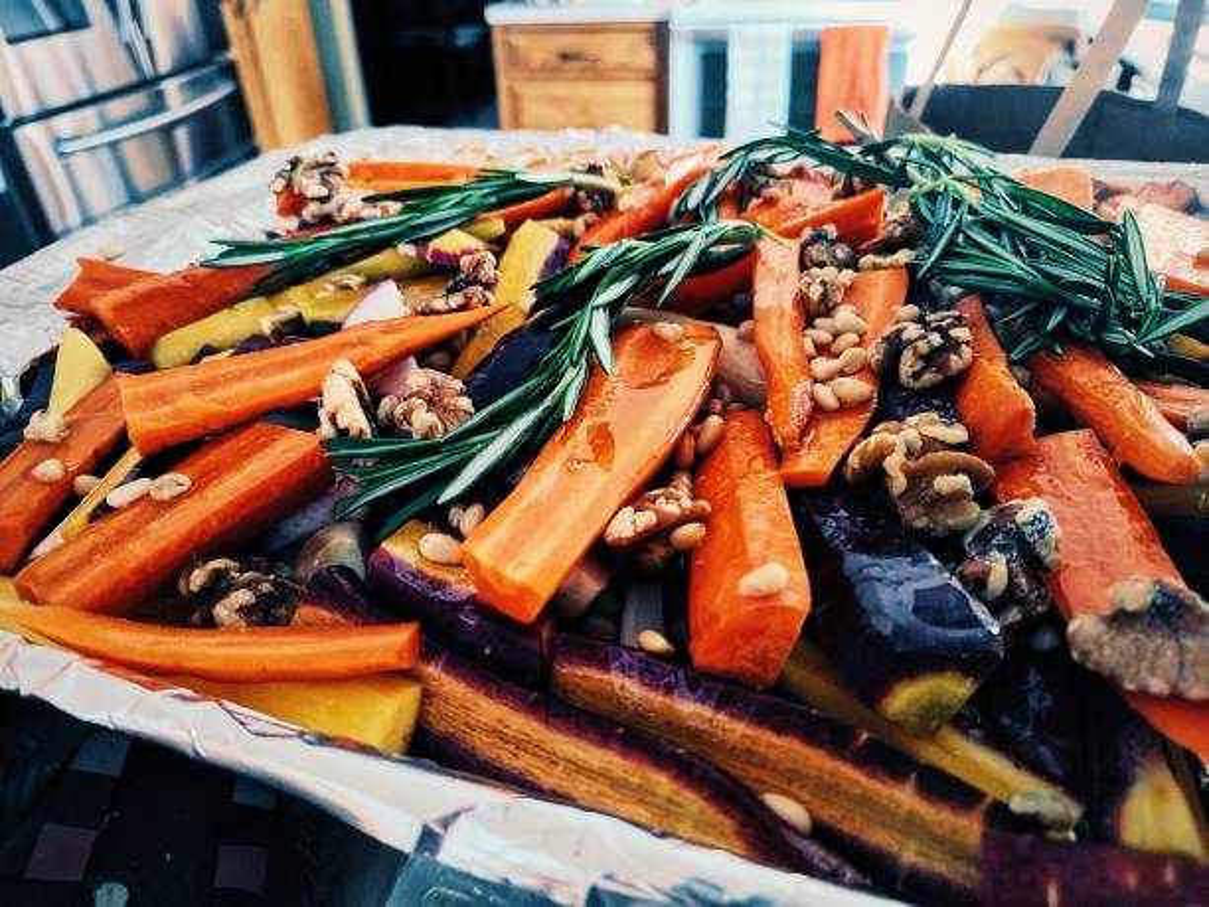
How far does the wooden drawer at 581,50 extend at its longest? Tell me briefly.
It comes to about 43 cm.
